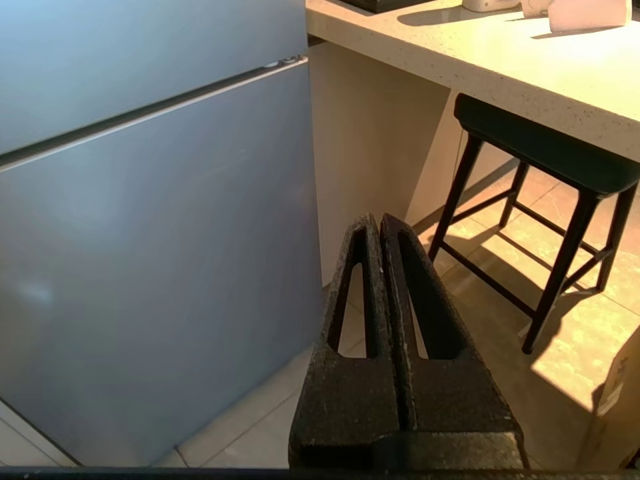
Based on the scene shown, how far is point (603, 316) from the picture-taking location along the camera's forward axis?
131.3cm

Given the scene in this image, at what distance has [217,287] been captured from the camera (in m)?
0.856

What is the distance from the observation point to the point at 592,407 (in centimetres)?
112.3

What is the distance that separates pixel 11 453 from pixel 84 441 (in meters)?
0.132

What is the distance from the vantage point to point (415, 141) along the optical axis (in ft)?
4.193

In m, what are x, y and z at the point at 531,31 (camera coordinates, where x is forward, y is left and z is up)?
(0.617, -0.317, 0.313)

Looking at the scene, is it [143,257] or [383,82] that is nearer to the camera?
[143,257]

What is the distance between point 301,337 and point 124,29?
0.867 m

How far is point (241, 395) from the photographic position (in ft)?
3.676

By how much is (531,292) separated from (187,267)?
118.0 cm

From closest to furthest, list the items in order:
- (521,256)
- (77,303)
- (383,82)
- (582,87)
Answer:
1. (582,87)
2. (77,303)
3. (383,82)
4. (521,256)

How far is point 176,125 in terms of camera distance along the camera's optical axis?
2.077ft

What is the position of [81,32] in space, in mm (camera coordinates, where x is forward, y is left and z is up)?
(498, 273, 239)

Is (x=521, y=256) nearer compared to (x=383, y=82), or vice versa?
(x=383, y=82)

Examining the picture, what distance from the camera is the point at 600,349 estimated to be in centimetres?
123.9

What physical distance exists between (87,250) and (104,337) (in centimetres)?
17.9

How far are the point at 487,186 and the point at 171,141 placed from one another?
1603 mm

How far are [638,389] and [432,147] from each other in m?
0.862

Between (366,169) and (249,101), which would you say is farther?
(366,169)

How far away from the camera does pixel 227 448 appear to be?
3.428 feet

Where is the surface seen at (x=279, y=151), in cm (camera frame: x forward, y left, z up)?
(79.8, 7.4, 16.5)

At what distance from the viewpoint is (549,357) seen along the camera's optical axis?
123.3 centimetres

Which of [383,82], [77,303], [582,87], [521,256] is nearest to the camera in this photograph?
[582,87]
